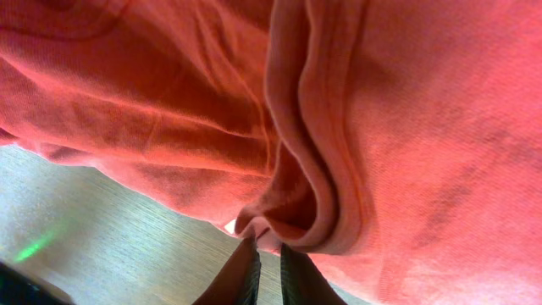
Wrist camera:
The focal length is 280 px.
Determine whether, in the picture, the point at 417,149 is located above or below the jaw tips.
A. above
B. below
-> A
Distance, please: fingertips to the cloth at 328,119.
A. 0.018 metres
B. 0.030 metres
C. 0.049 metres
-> C
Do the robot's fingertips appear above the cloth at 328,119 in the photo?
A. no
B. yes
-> A
